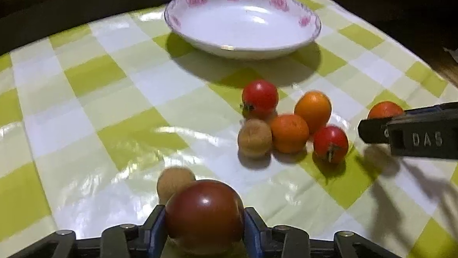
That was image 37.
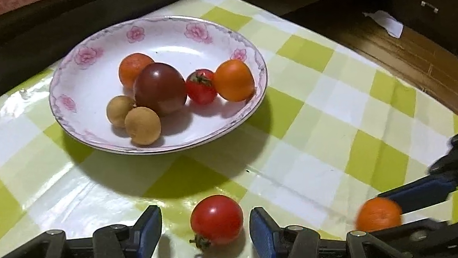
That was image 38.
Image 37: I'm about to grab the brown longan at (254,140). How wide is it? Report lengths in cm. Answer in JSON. {"result_cm": 2.4}
